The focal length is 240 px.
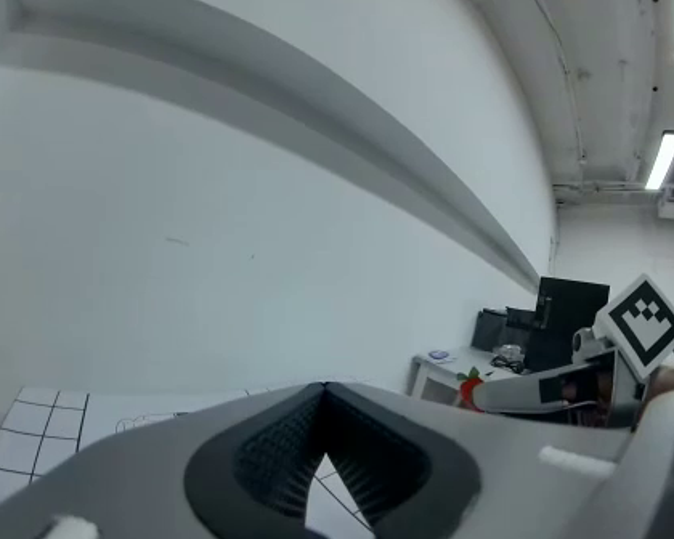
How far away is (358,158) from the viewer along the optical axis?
27.50 inches

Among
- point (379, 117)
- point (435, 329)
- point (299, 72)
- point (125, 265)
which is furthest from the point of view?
point (435, 329)

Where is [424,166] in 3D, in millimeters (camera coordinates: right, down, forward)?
(305, -360, 781)

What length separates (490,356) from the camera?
1204mm

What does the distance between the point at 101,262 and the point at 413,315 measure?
3.291 feet

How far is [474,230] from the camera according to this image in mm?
1277

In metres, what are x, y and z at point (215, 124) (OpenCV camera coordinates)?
(-0.261, -0.318, 0.445)

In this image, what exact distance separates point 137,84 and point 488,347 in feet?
6.286

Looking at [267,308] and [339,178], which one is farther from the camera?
[339,178]

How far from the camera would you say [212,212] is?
0.473 metres

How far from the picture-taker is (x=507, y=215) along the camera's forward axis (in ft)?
4.044

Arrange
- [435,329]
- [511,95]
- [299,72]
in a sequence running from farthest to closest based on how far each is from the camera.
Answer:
[511,95] > [435,329] > [299,72]

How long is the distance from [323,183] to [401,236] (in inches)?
14.74

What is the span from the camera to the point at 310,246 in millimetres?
633

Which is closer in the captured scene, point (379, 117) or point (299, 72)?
point (299, 72)

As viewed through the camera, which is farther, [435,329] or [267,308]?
[435,329]

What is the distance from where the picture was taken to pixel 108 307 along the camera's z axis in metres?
0.360

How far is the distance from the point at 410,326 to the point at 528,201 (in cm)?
162.9

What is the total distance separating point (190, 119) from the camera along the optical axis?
0.411m

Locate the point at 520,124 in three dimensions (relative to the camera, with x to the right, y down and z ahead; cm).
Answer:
(146.7, -115.1, 149.8)

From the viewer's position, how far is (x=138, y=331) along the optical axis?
1.313 feet

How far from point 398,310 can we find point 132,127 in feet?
3.125

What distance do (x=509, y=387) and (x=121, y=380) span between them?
0.645 meters
